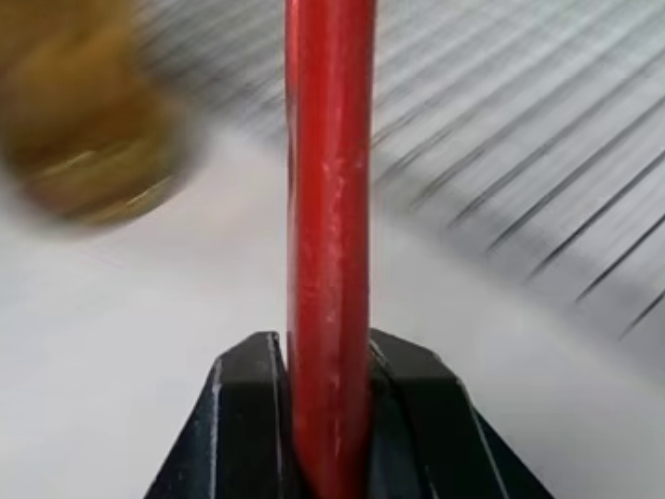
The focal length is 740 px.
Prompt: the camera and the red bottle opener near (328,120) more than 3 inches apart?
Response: no

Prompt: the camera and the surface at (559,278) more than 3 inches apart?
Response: yes

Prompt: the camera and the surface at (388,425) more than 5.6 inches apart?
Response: no

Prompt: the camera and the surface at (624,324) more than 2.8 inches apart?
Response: yes

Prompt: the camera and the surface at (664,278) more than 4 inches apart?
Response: yes

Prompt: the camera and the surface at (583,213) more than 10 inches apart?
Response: no

